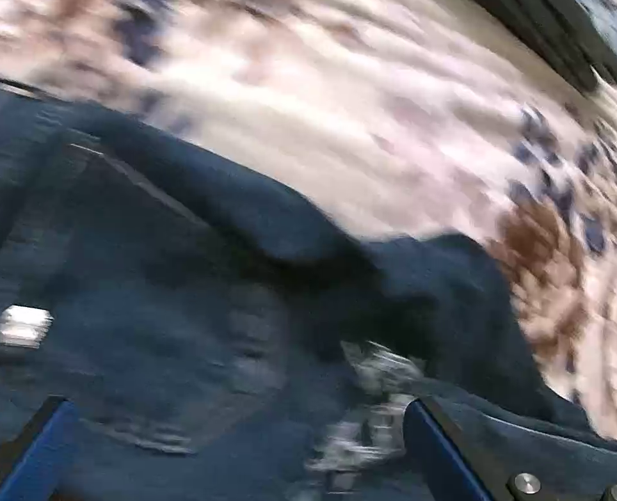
measured depth of the point at [156, 142]: 6.4 inches
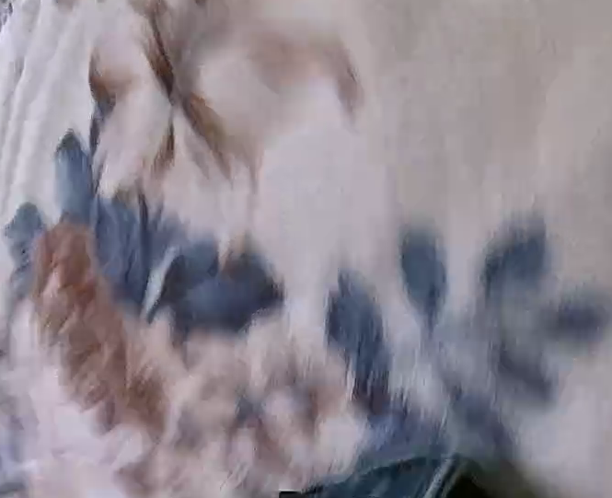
measured depth of the point at [112, 44]: 7.9 inches
